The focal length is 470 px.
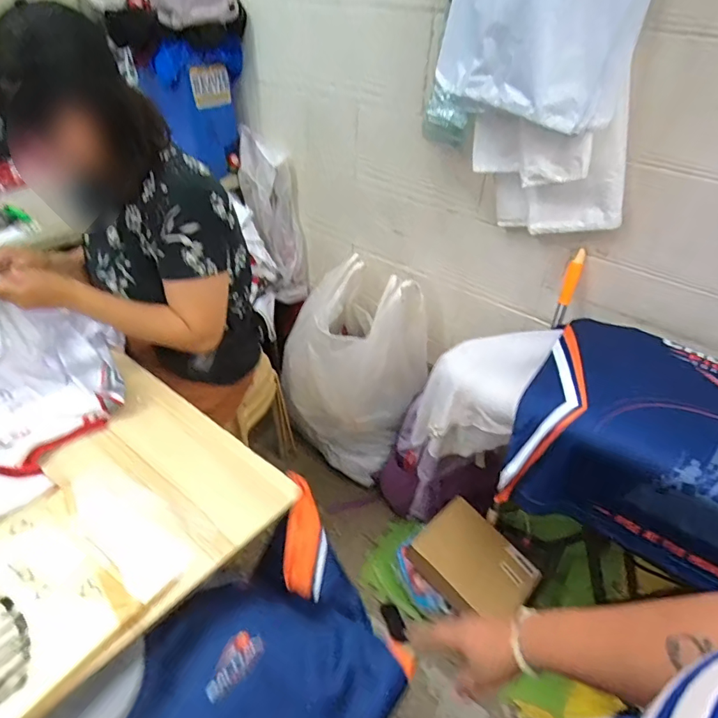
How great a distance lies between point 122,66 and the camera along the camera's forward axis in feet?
4.77

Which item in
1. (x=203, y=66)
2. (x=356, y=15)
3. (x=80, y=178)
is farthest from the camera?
(x=203, y=66)

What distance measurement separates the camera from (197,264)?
83.7cm

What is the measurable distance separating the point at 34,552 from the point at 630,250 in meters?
1.18

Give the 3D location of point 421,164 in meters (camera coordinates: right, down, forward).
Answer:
(0.163, -0.510, 1.246)

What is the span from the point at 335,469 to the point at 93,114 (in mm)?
1143

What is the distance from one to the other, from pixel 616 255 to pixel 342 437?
87.1 cm

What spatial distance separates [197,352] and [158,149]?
370 mm

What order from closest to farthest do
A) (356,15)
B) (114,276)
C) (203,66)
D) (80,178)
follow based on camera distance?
1. (80,178)
2. (114,276)
3. (356,15)
4. (203,66)

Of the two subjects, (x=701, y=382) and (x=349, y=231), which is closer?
(x=701, y=382)

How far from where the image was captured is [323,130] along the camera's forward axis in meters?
1.36

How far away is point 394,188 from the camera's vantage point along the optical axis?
4.342 feet

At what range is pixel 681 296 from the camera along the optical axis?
3.345 feet

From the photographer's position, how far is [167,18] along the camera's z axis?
1257 mm

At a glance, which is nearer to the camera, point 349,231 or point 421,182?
point 421,182

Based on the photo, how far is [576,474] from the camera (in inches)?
30.01

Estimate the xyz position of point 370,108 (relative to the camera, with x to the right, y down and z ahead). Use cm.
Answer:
(3.1, -66.7, 126.6)

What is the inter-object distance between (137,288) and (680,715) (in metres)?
0.93

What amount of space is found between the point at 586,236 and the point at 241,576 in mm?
969

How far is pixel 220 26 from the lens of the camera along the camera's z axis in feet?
4.26

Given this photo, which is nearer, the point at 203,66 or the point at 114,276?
the point at 114,276

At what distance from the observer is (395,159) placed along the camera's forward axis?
128.0 cm

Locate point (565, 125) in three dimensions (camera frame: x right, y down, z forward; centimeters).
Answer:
(38.6, -43.6, 88.7)
